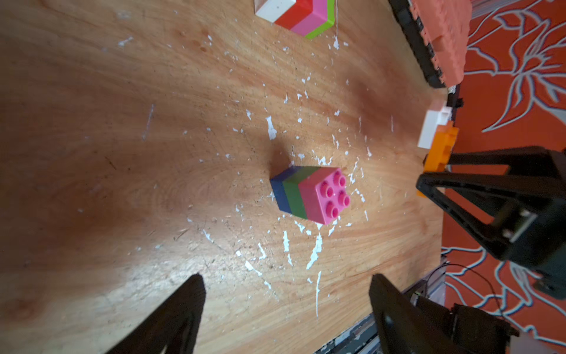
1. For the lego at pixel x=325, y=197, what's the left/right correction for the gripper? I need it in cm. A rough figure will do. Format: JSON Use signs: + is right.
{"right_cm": 3}
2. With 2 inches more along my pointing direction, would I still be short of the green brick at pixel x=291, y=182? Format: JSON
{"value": true}
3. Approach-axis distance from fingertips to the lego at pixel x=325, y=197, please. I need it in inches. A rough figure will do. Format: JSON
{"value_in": 2}
